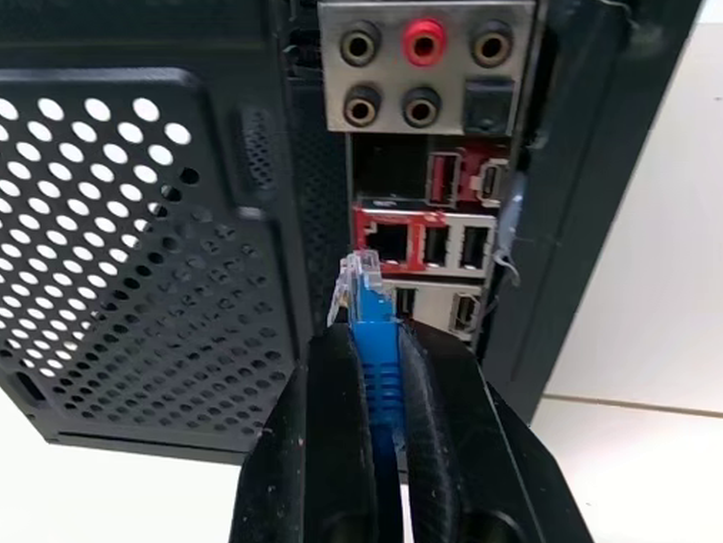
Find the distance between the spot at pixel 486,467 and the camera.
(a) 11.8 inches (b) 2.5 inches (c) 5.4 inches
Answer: (b) 2.5 inches
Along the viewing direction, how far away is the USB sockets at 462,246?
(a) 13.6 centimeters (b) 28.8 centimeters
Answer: (a) 13.6 centimeters
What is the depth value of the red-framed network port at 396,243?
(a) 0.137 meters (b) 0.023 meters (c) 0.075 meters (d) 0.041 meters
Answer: (a) 0.137 meters
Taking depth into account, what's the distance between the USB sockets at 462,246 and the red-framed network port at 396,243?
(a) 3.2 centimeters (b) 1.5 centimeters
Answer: (b) 1.5 centimeters
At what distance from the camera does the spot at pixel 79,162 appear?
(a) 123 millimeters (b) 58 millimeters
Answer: (a) 123 millimeters
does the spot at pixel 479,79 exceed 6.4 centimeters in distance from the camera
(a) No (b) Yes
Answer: (b) Yes
